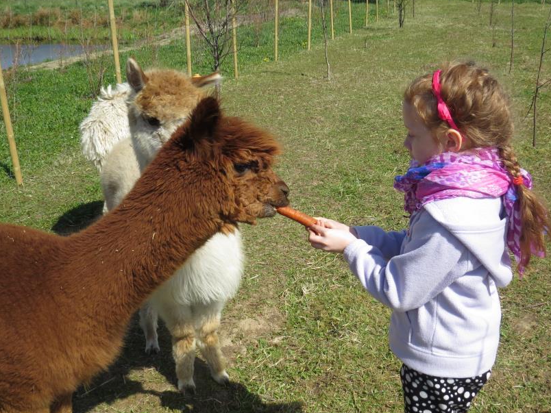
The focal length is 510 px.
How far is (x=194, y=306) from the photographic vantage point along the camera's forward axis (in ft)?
8.91

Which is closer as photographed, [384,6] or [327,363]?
[327,363]

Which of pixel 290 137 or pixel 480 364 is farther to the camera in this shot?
pixel 290 137

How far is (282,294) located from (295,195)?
168 centimetres

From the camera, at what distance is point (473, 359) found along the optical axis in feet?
5.26

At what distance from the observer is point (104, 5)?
28.9 metres

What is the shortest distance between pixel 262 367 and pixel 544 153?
470 cm

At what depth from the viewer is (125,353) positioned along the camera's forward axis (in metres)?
3.29

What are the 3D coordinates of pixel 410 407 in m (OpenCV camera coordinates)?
(0.47, 0.70, 1.76)

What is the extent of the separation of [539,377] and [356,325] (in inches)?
42.7

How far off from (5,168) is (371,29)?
14.5m

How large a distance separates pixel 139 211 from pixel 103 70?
8844 millimetres

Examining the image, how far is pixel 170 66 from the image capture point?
458 inches

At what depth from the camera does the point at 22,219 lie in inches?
193

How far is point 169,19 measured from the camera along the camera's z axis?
18491 millimetres

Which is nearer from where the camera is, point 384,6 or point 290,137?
point 290,137

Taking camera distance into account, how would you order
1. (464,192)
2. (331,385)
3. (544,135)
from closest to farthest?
(464,192)
(331,385)
(544,135)

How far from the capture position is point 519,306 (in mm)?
3392

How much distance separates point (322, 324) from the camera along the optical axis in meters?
3.32

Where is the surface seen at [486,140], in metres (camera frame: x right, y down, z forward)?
(0.65, -0.20, 1.55)

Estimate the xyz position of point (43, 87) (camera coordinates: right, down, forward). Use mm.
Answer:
(-4521, -2324, 10224)

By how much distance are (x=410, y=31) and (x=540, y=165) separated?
487 inches

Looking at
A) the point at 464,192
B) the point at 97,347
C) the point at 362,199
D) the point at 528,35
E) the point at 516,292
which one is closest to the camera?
the point at 464,192
